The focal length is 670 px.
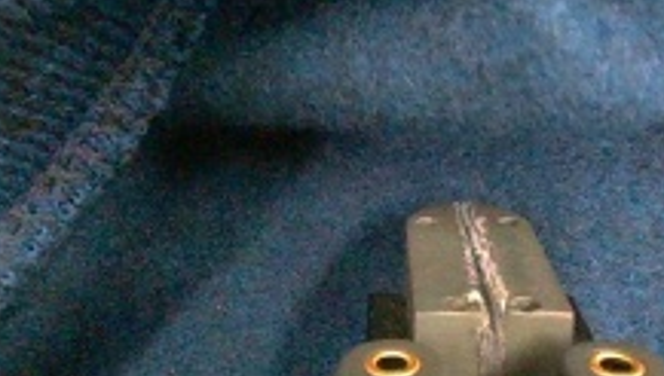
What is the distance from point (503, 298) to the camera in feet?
0.264

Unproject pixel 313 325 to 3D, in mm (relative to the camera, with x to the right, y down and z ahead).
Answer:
(-3, 25, 120)

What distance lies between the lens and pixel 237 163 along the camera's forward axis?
11.9 cm

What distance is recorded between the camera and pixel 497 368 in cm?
7.9

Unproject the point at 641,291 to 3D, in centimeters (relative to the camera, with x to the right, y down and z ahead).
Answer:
(6.0, 2.0, 12.3)

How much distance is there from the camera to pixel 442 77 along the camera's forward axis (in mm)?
98

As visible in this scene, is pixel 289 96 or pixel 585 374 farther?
pixel 289 96

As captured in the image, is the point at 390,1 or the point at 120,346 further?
the point at 120,346

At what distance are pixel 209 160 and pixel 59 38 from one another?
31mm

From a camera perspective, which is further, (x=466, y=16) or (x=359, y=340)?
(x=359, y=340)

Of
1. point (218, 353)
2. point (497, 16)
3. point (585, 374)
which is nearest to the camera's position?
point (585, 374)

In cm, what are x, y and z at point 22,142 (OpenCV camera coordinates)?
(-5.2, -0.8, 11.9)

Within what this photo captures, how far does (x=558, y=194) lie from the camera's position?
119 millimetres

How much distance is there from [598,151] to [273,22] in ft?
0.202

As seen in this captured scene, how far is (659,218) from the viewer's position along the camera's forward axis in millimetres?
121

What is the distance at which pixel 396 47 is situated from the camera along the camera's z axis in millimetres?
99

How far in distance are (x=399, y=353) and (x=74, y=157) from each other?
6.4 cm

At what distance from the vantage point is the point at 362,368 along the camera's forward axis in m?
0.073

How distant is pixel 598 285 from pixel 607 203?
0.016m

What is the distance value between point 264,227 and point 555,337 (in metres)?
0.058

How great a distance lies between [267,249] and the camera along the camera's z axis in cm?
11.9

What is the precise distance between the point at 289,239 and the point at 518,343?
0.052 meters

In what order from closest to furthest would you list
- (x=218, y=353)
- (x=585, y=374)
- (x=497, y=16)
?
(x=585, y=374) < (x=497, y=16) < (x=218, y=353)
